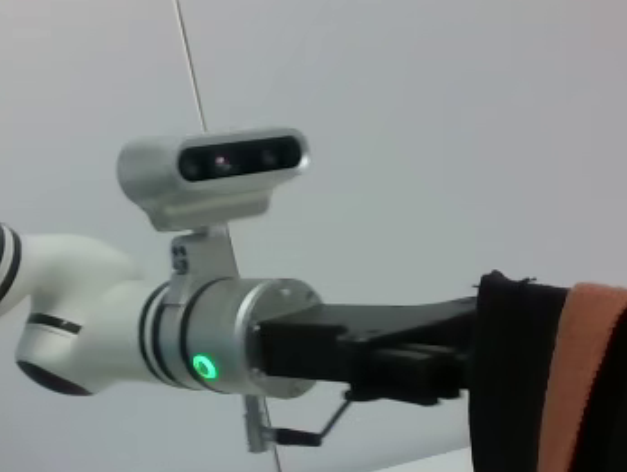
From the viewpoint of this photo, the point at (299, 87) is 33.5 inches away.
The point at (407, 66) is at a depth of 34.2 inches.
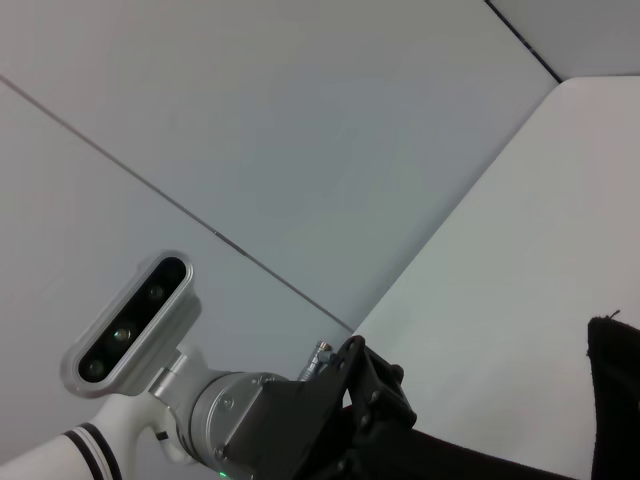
From the viewpoint of this photo, the point at (13, 457) is 26.6 inches away.
The point at (301, 305) is at a depth of 28.7 inches.
